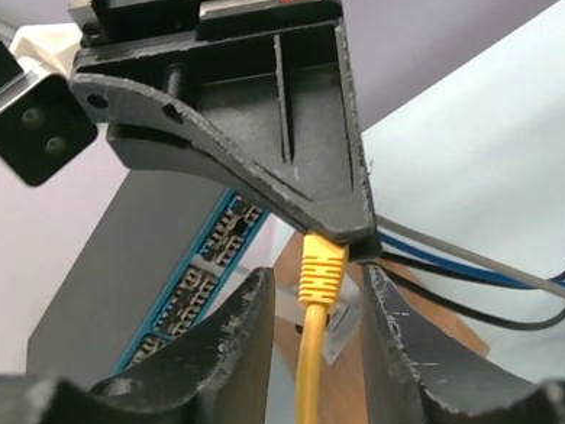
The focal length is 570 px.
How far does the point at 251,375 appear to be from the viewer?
96 millimetres

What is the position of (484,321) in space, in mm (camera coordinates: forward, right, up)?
(557, 204, -111)

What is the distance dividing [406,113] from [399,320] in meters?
0.75

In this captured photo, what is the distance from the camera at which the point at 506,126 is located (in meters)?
0.64

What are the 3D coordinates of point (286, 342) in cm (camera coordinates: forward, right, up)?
(83.1, 0.6, -19.1)

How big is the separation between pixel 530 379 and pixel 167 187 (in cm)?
38.1

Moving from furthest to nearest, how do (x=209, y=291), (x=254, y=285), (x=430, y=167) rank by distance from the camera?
1. (x=430, y=167)
2. (x=209, y=291)
3. (x=254, y=285)

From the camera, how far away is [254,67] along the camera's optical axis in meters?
0.21

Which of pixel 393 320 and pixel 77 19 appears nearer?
pixel 393 320

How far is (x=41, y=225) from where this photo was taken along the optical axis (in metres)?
0.81

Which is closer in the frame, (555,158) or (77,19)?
(77,19)

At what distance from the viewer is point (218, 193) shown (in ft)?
1.46

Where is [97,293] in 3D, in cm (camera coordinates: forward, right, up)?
(58.7, -18.6, -8.3)

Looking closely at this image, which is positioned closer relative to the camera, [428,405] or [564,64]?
[428,405]

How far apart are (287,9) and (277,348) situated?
2.310 feet

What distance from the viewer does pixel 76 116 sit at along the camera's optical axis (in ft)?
0.84

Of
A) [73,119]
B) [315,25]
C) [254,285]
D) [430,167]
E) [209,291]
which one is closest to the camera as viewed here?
[254,285]

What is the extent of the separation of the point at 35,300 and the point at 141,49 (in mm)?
639

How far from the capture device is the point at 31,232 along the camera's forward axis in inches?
31.22

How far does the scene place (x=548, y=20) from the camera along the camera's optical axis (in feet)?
2.15

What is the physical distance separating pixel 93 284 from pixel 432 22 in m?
0.56

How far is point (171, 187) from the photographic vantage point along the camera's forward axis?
0.54m
